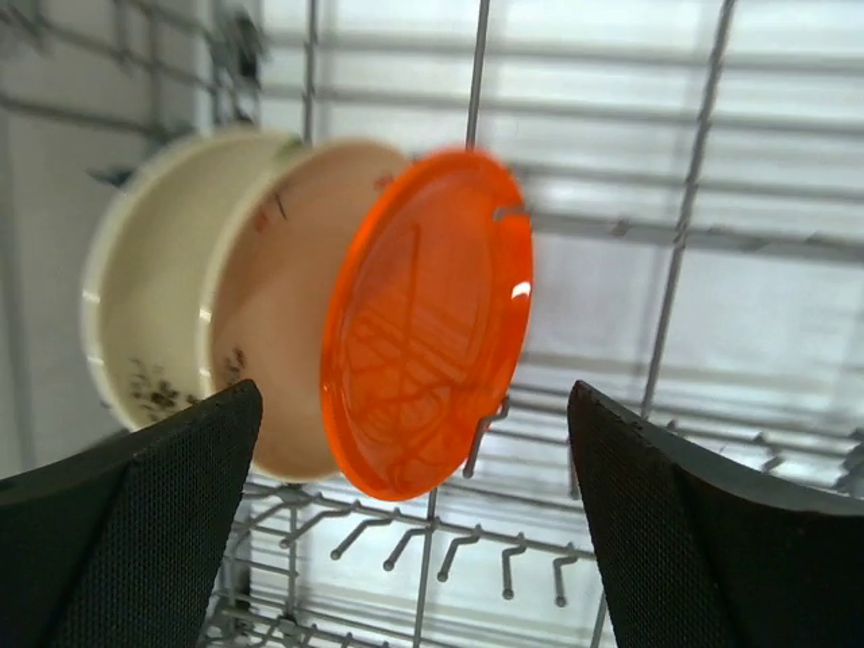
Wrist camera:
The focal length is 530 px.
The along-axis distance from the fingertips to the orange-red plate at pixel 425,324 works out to 0.07 m.
